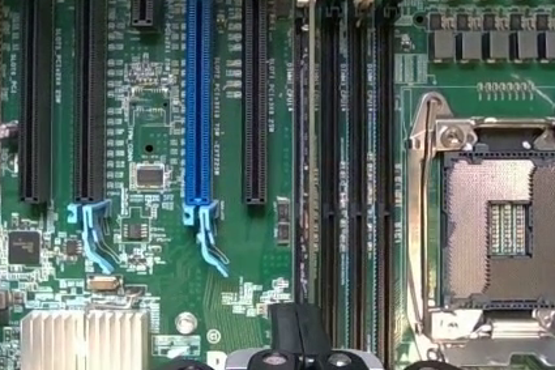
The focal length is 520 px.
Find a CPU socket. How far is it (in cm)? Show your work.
Location: (512, 220)
Edge pixels: (509, 118), (509, 349)
Span in the image = 349 − 118 = 231 px
Actual span ≈ 8.4 cm
Depth = focal length × actual span / span in the image = 520 × 8.4 / 231 = 18.9 cm
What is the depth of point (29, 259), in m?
0.193
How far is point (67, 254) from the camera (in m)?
0.193
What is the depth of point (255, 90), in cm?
18.9
